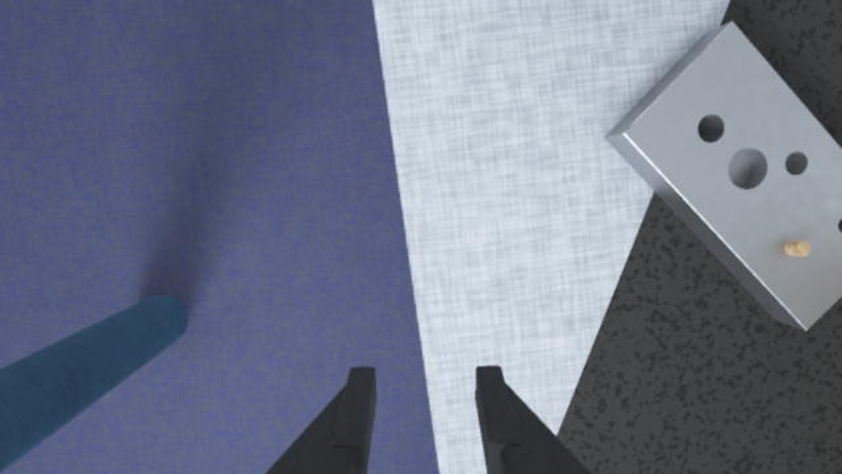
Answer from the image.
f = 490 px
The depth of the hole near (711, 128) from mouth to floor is 1.6 cm.
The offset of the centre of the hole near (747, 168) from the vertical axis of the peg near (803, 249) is 4.3 cm.
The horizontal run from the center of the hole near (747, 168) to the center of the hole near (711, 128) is 2.5 cm.
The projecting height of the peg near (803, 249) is 0.6 cm.
